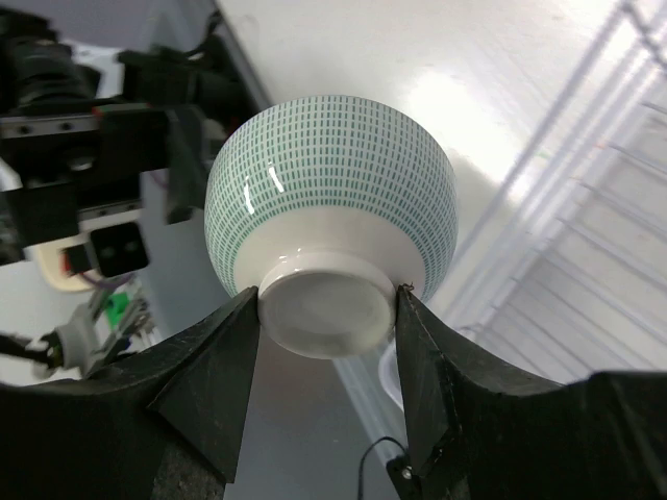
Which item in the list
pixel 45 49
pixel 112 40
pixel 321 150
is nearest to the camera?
pixel 321 150

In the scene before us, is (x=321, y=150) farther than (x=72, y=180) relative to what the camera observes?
No

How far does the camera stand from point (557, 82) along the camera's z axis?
0.31 metres

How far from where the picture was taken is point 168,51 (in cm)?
46.8

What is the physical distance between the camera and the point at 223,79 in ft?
1.78

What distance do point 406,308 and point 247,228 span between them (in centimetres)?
5.9

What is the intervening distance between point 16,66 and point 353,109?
27.2 centimetres

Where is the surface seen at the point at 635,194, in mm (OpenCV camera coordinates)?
(209, -38, 289)

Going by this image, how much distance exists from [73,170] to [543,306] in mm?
358

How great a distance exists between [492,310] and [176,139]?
290mm

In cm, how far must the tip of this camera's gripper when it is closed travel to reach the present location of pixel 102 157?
19.6

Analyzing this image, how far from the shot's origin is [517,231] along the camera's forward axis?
34.5cm

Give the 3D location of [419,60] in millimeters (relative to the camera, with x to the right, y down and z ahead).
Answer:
(74, -179, 390)

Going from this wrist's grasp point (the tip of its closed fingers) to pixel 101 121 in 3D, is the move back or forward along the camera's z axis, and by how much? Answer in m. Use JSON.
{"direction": "forward", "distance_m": 0.090}

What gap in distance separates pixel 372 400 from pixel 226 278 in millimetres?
356

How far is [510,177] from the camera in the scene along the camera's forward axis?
344 mm

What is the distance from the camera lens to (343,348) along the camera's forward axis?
152mm

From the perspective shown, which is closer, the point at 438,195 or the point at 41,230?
the point at 438,195

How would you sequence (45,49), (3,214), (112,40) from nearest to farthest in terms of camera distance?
(3,214), (45,49), (112,40)

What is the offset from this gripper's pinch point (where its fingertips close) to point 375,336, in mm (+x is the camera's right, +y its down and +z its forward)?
(18, 14, 1)

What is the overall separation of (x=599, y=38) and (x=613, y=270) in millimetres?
170

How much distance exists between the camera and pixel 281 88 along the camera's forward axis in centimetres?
51.9

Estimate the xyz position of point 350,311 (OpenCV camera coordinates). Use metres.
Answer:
(0.003, 0.022, 0.142)

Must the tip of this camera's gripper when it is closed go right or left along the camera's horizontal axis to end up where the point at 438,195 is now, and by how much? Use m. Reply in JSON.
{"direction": "right", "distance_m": 0.041}

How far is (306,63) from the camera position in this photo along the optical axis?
19.18 inches

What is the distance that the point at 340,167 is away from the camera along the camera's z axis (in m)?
0.13

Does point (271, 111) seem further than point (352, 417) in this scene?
No
